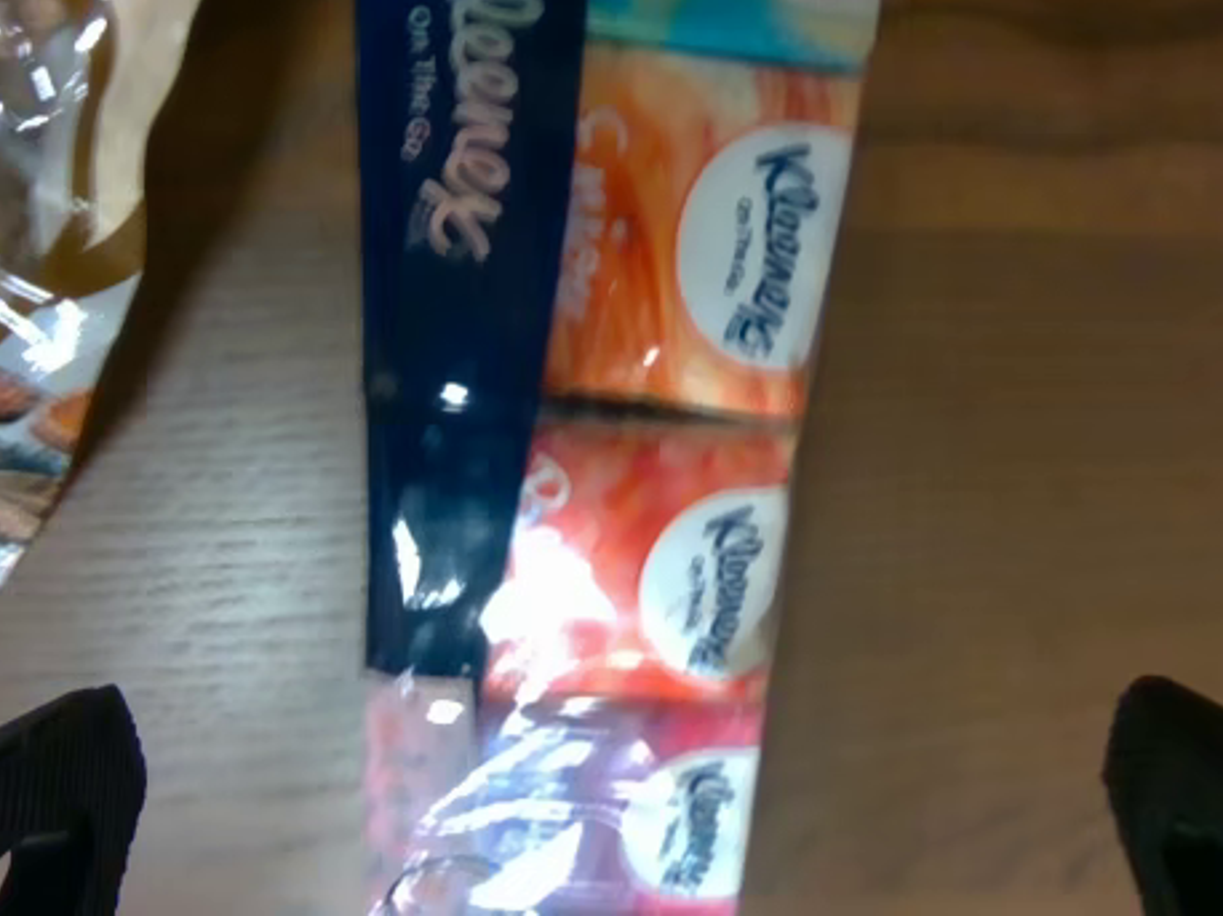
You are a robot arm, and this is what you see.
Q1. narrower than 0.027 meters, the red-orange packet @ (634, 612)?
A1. No.

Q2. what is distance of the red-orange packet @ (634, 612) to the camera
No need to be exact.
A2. Approximately 14 centimeters.

